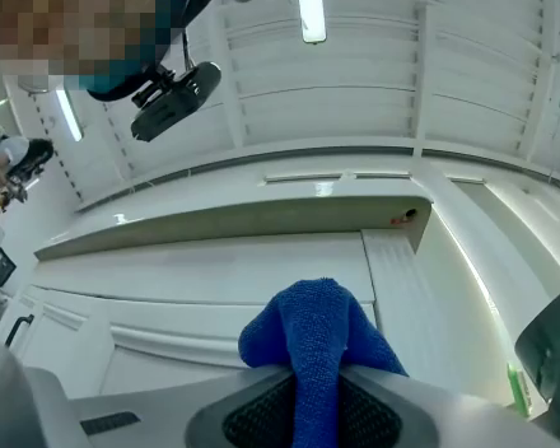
**Given the spot at (200, 228) and the spot at (330, 163), return the one farther from the camera.**
the spot at (330, 163)

**Which one is closer up, the spot at (341, 106) or the blue wad seen at (315, 373)?**
the blue wad seen at (315, 373)

**What's the distance to the spot at (236, 292) from the camera position?**
17.1 centimetres

**hey which is further back, the spot at (313, 401) or the spot at (245, 157)**
the spot at (245, 157)

**Give me the range from the camera to the spot at (321, 414).**
5.9 centimetres

